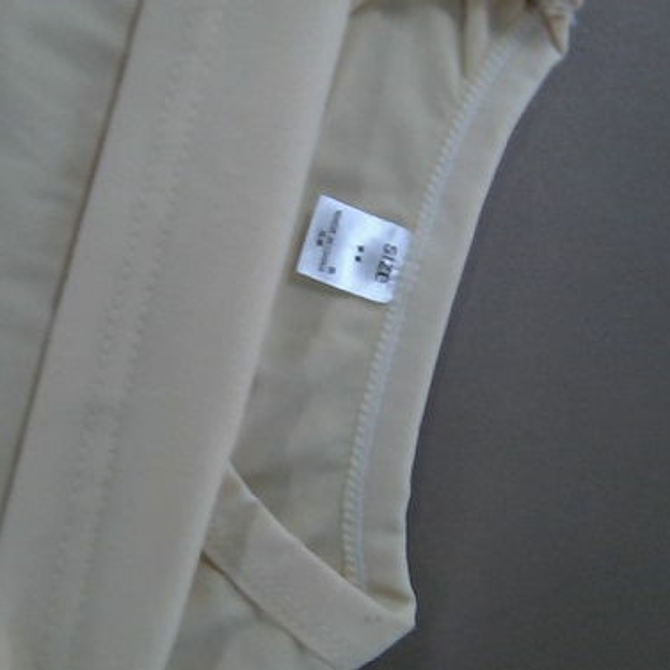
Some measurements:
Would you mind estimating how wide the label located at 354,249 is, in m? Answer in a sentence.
To grasp the label located at 354,249, the gripper must open about 0.025 m.
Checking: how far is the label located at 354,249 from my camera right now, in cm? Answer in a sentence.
Looking through the camera, the label located at 354,249 is about 20.8 cm away.
